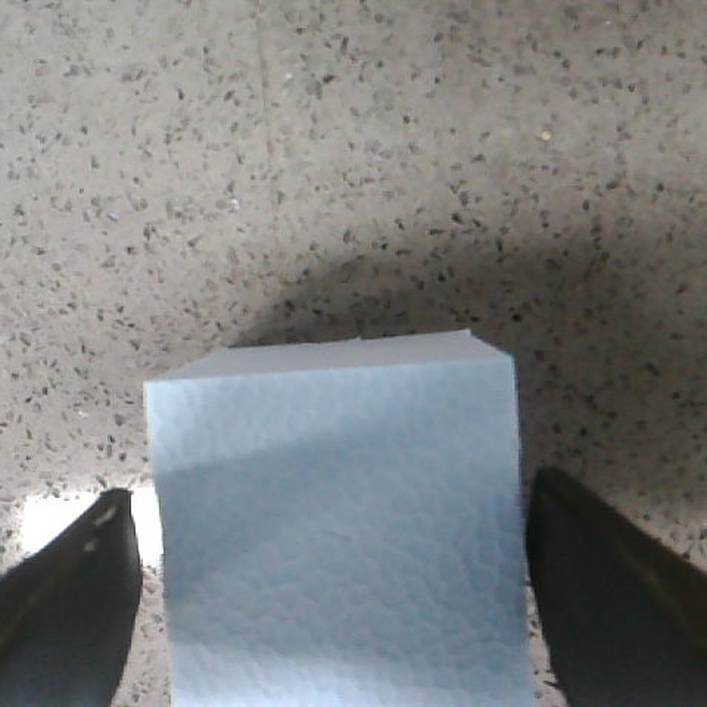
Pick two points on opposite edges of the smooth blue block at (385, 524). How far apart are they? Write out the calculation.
Physical span ≈ 5.8 cm
Endpoints: (163, 537), (520, 517)
Span in the image = √((520 - 163)² + (537 - 517)²) = 358 px
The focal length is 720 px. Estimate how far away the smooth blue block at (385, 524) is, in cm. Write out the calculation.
Depth = focal length · physical span / span in the image = 720 · 5.8 / 358 = 11.7 cm
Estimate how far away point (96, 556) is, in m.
0.093
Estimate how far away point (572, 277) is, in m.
0.173
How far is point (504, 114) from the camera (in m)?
0.171
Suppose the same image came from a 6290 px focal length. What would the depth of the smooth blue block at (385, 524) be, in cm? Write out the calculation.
Depth = focal length · physical span / span in the image = 6290 · 5.8 / 358 = 101.9 cm
